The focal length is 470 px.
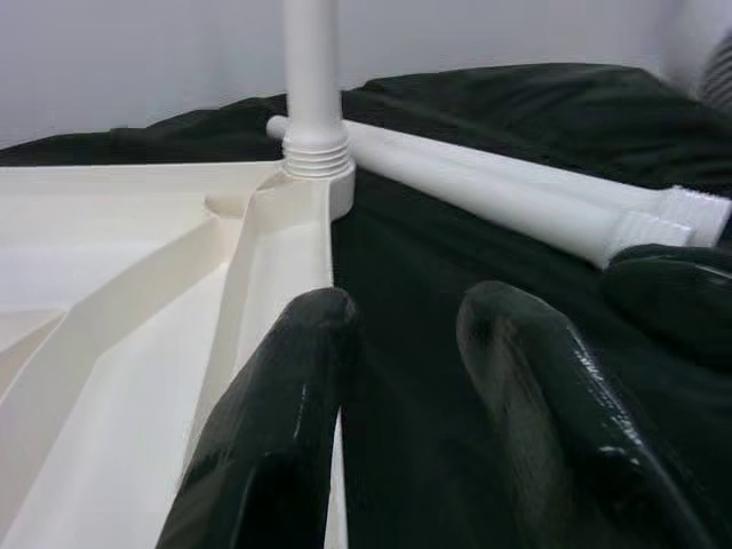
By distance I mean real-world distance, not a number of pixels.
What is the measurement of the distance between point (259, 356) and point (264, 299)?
177 mm

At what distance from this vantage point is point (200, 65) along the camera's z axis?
55.7 centimetres

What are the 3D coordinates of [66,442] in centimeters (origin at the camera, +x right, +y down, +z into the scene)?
(-12.5, 7.0, 19.0)

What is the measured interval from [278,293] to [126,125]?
0.417 meters

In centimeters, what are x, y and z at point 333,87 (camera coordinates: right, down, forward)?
(-2.7, -13.2, 33.0)

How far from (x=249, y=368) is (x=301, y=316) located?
13 mm

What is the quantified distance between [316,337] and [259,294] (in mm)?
185

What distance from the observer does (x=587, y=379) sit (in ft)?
0.202

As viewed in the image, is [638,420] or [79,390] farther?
[79,390]

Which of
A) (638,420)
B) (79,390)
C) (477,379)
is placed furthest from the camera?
(79,390)

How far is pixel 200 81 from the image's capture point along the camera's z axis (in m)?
0.565

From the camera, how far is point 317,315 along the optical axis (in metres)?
0.078

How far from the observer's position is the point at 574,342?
68 mm

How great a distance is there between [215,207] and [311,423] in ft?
0.944

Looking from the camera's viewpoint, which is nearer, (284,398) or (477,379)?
(284,398)

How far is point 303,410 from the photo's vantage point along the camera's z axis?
61 mm

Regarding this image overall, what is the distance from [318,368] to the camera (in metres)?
0.067

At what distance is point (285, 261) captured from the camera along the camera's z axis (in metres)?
0.282

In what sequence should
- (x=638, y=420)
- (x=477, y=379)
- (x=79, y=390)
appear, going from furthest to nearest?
(x=79, y=390)
(x=477, y=379)
(x=638, y=420)

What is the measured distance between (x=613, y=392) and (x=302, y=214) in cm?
28.0

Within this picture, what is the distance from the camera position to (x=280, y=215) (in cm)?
31.8

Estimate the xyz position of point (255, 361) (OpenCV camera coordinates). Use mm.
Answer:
(-18, 14, 71)
